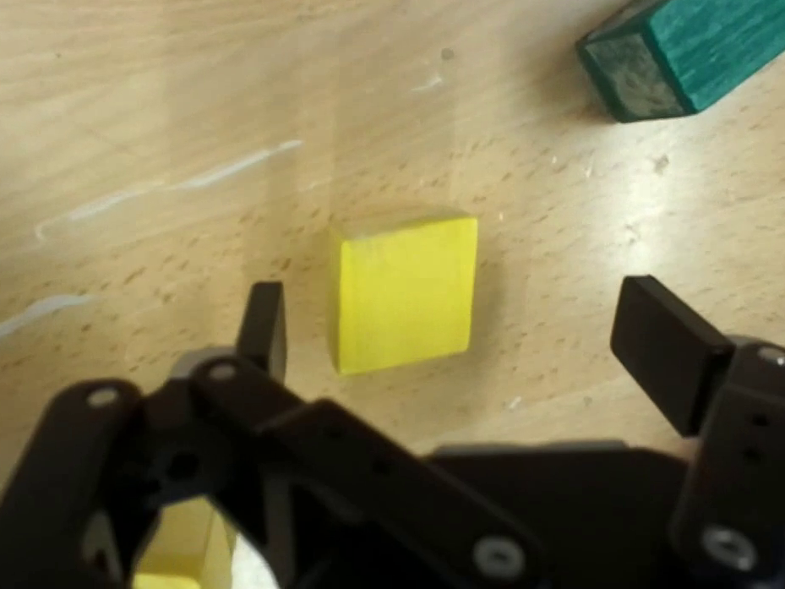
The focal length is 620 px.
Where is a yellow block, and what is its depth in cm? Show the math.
Pixel: (401, 256)
Edge pixels: (331, 293), (472, 293)
Apparent size = 472 − 331 = 141 px
True size ≈ 4.0 cm
Depth = focal length × true size / apparent size = 620 × 4.0 / 141 = 17.6 cm
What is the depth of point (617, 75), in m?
0.178
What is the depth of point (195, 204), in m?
0.194
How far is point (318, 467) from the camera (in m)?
0.081
